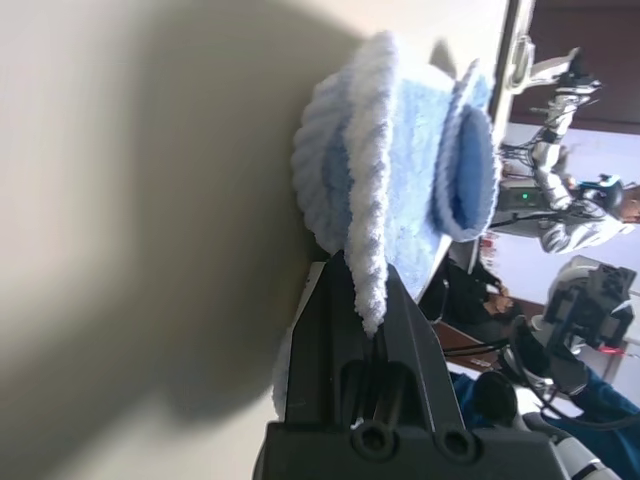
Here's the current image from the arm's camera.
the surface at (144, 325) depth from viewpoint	3.6 inches
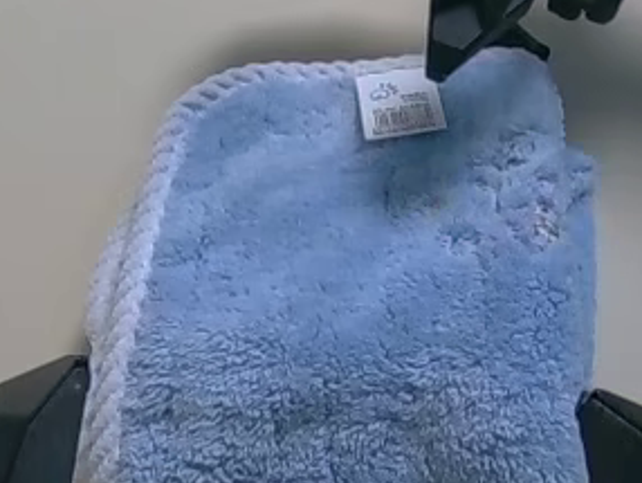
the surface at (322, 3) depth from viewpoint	14.0 inches
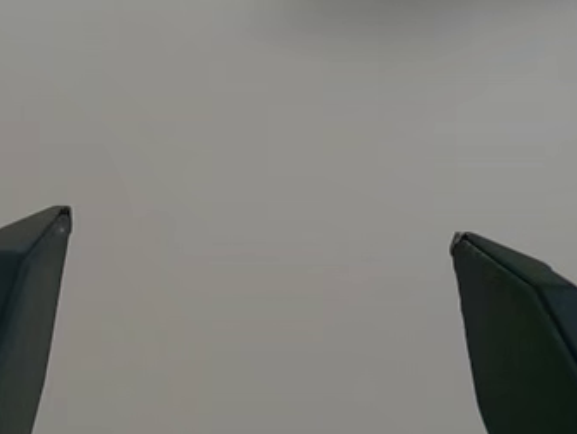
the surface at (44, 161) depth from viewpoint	10.4 inches
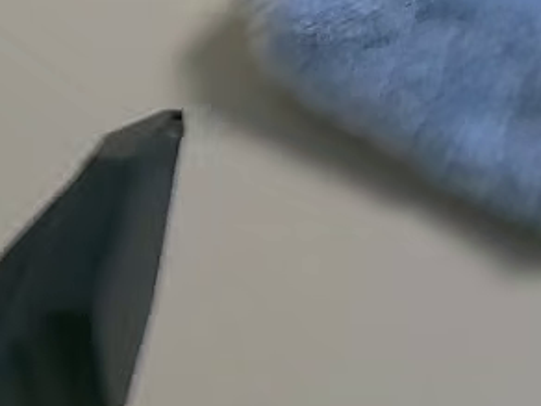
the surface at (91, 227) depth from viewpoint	3.7 inches
